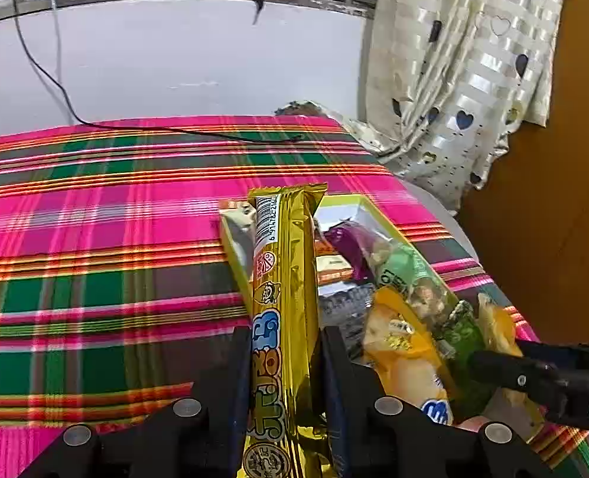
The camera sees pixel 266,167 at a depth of forty-six centimetres.
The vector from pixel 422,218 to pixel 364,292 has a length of twenty-one centimetres.
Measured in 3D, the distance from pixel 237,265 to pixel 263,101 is fifty-eight centimetres.
